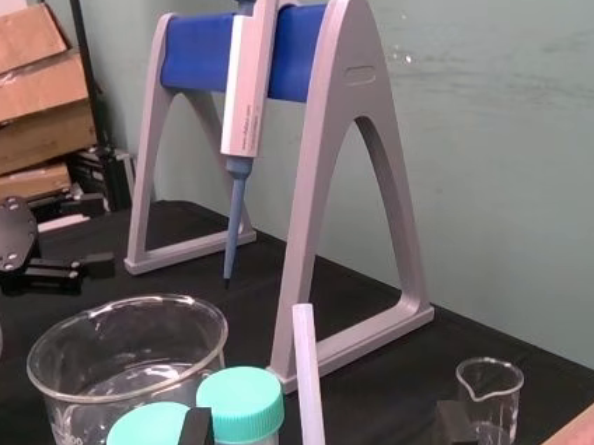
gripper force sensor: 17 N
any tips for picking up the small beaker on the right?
Grip gently, keep it upright

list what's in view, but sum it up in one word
Labware

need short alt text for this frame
A pipette hangs from a grey and blue stand above glassware and teal-capped containers on a black surface.

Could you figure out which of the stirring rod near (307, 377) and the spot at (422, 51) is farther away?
The spot at (422, 51) is deeper.

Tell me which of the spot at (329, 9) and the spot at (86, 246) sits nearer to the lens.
The spot at (329, 9), by the look of it.

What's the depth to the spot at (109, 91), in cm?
The spot at (109, 91) sits about 184.3 centimeters away.

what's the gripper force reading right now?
The gripper force sensor reads 17 N.

